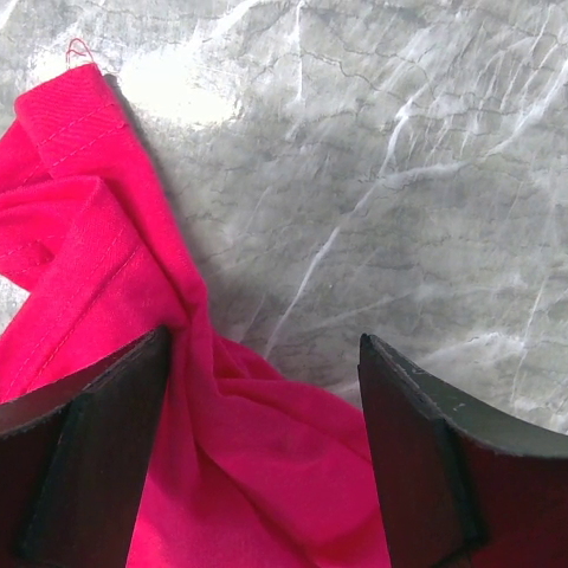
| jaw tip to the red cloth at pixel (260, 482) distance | 5.5 centimetres |
